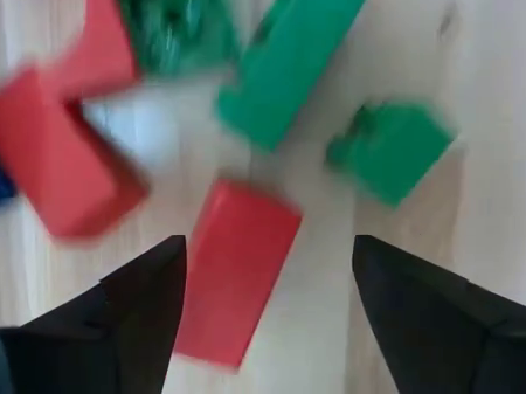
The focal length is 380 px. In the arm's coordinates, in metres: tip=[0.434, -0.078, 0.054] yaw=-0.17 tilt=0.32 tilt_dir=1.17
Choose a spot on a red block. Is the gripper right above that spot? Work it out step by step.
Red block: pixel (233, 264)
Spot straight below the gripper: (265, 246)
Gap right in the picture ≈ -0.010 m
Gap up in the picture ≈ -0.006 m
Picture right, in the arm's axes = (cos(yaw), sin(yaw)) = (cos(-0.17), sin(-0.17)) = (0.986, -0.169)
Picture up, in the arm's axes = (-sin(yaw), cos(yaw)) = (0.169, 0.986)
Move = gap right · picture right + gap up · picture up = -0.010 · (0.986, -0.169) + (-0.006) · (0.169, 0.986) = (-0.011, -0.004) m
Goal = tip + move = (0.434, -0.078) + (-0.011, -0.004) = (0.423, -0.082) m
Length of the move = √((-0.011)² + (-0.004)²) = 0.012 m
Lined up (within 0.02 m)? 0.012 < 0.02, so yes
